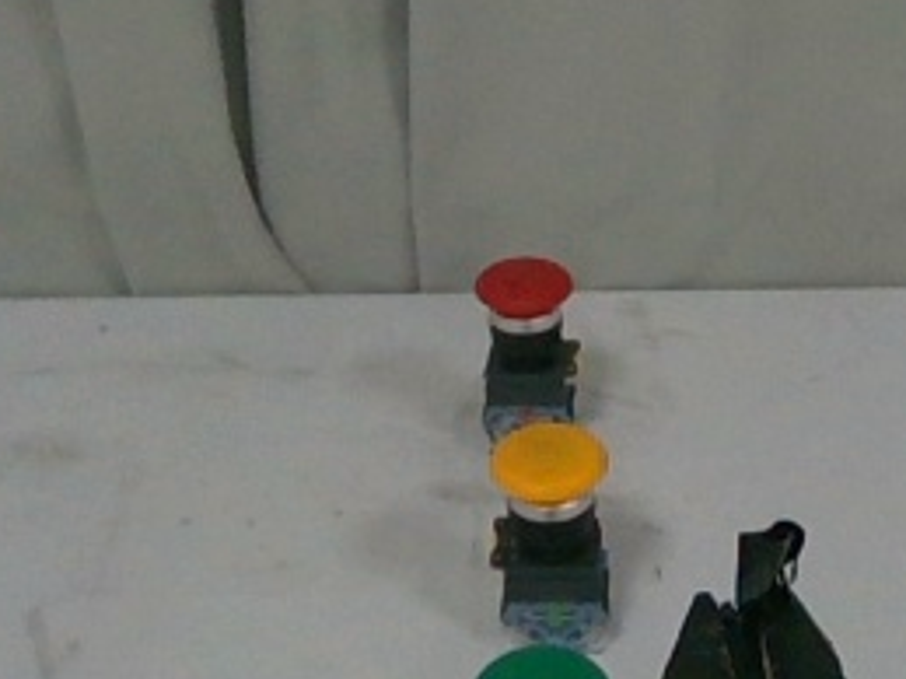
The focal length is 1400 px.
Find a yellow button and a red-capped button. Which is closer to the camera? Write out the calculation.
Yellow button: pixel (547, 463), depth ≈ 44.8 cm
Red-capped button: pixel (522, 288), depth ≈ 54.6 cm
Comparison: 44.8 < 54.6
Answer: yellow button
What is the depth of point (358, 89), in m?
0.608
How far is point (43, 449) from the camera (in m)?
0.588
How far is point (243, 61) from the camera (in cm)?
60.9
